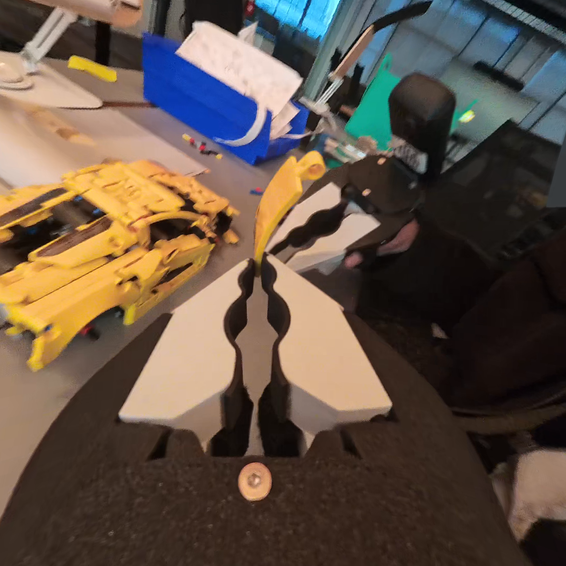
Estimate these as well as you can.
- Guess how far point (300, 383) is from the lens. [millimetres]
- 72 mm
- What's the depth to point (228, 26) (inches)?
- 50.4 in
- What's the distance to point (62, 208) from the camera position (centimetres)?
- 17.2 cm
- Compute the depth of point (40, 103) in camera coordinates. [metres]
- 0.355 m
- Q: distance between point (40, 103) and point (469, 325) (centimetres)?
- 61.1 cm
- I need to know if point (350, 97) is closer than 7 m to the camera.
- yes
